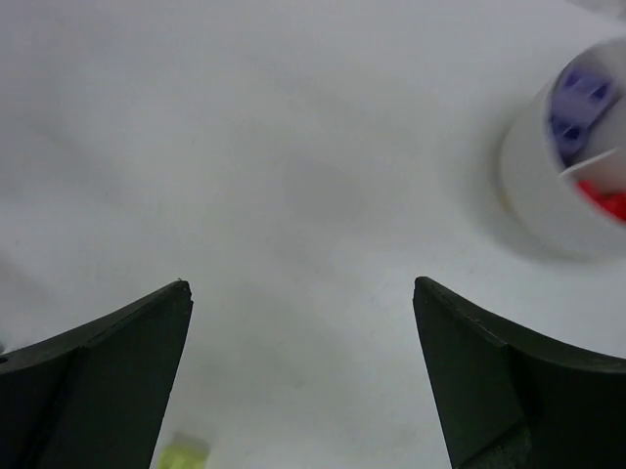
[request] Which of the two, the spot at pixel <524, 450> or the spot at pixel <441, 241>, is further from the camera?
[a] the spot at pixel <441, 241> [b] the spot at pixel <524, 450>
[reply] a
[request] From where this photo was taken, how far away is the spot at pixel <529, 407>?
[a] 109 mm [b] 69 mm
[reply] b
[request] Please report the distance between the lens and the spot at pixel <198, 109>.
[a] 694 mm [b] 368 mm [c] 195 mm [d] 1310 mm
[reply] b
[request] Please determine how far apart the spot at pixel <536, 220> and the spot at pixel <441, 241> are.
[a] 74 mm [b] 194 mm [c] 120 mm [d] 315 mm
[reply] a
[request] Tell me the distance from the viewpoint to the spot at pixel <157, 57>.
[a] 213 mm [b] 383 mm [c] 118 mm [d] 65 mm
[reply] b
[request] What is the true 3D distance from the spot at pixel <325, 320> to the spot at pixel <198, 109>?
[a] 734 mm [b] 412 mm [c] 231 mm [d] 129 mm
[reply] c
